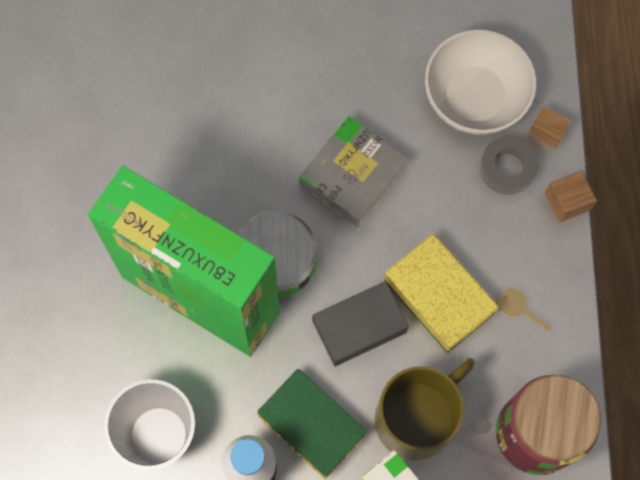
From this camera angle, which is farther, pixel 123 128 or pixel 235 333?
pixel 123 128

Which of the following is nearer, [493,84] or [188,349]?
[188,349]

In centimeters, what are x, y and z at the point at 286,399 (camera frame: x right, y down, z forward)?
(-3.3, 15.5, 122.1)

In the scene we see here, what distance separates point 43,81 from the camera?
134.3 centimetres

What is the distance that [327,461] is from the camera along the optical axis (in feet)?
3.95

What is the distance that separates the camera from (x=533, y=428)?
1.13 m

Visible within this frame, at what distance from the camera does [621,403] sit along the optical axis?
219.2 centimetres

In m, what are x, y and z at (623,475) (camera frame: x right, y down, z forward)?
(0.523, 0.405, 2.157)

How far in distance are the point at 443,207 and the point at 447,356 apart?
0.16m

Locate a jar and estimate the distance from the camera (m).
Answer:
(548,424), 1.132 m

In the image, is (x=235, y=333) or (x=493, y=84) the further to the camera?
(x=493, y=84)

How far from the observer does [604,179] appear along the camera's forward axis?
90.88 inches

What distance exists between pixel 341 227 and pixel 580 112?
0.29m

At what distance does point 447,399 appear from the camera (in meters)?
1.24

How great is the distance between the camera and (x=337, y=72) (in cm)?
135.0

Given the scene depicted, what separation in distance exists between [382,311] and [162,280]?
9.01 inches

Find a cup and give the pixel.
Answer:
[149,424]

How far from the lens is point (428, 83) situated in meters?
1.31

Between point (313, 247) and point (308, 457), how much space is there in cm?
20.9
